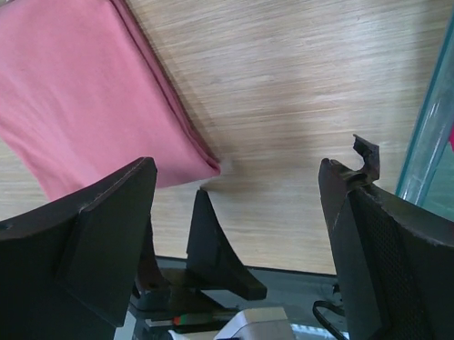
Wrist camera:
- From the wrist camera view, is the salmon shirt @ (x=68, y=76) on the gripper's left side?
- Yes
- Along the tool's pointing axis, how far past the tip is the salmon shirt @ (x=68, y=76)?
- Estimated 14.0 centimetres.
